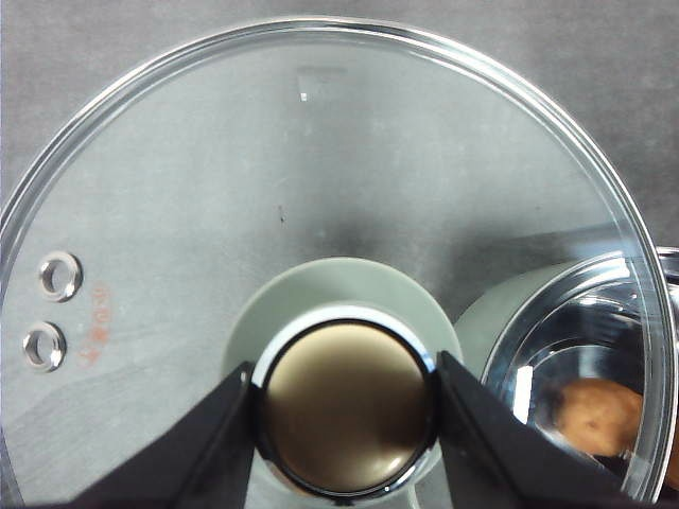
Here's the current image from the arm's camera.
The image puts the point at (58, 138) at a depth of 15.3 cm.
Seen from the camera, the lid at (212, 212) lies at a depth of 43.2 cm.
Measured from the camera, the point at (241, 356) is 12.4 cm away.
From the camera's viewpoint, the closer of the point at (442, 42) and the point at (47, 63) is the point at (442, 42).
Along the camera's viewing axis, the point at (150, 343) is 40.8 cm out.
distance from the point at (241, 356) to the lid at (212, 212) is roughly 32.9 cm
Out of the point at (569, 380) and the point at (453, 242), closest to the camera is the point at (569, 380).
